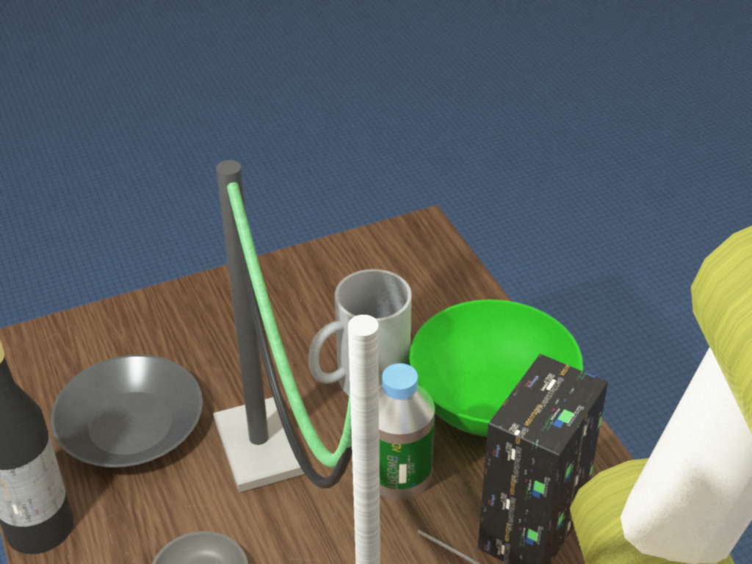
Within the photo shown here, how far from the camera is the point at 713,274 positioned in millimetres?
685

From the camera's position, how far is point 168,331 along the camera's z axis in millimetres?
1239

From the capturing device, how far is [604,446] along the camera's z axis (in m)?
1.12

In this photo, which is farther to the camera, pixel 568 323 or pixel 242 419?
pixel 568 323

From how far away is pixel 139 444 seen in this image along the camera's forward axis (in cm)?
111.9

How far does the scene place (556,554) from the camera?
3.365ft

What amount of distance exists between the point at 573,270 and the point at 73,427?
1325 mm

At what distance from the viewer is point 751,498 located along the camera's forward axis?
74.7 centimetres

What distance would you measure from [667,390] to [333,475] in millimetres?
1375

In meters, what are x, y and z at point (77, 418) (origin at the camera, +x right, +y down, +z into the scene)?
(-0.286, 0.131, 1.136)

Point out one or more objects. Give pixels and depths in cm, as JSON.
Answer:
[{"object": "mug", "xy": [374, 302], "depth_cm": 116.6}, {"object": "bottle", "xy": [405, 434], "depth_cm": 101.4}]

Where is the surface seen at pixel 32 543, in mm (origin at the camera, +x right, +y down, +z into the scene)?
(-296, 225, 1022)

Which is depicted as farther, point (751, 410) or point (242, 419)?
point (242, 419)

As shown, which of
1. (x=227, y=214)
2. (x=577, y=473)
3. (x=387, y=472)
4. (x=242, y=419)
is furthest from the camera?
(x=242, y=419)

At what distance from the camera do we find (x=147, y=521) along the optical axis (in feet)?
3.47

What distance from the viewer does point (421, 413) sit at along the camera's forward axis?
1.02 metres

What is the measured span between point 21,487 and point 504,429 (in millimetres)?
399

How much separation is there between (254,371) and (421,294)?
0.963 ft
